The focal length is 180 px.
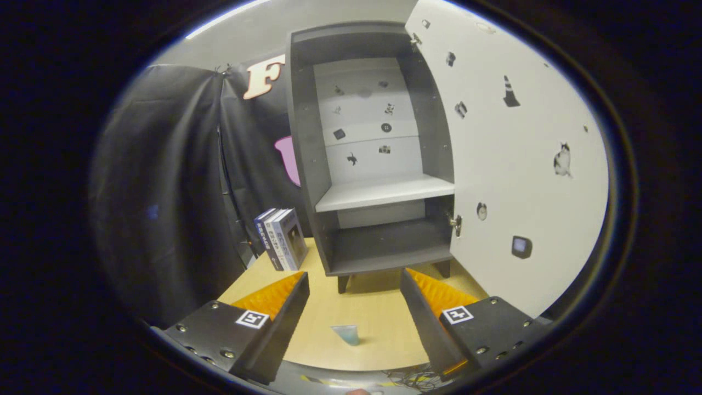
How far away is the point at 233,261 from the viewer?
0.818 meters

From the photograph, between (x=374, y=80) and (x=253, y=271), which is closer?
(x=374, y=80)

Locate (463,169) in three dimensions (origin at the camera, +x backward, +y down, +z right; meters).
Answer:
(-0.338, -0.089, 0.238)

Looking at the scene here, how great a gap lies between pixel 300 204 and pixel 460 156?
2.295 ft

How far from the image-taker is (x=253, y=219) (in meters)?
0.851

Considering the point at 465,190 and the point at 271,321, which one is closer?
the point at 271,321

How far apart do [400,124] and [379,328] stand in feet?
2.486

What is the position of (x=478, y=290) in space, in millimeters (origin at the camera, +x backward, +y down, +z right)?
(-379, 291, 364)

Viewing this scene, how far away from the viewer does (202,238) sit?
2.100ft

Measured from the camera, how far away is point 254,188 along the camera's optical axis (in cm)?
80.5

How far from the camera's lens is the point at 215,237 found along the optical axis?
2.377 feet

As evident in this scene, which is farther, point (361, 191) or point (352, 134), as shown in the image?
point (352, 134)

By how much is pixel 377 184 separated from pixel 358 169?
0.415 ft

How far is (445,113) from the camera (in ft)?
1.192

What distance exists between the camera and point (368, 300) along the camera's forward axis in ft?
1.522

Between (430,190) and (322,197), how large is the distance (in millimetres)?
278

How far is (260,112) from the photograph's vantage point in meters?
0.684

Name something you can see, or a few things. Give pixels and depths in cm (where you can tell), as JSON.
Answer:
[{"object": "worktop", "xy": [378, 323], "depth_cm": 36.8}, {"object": "small pale-blue cup", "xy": [346, 333]}]
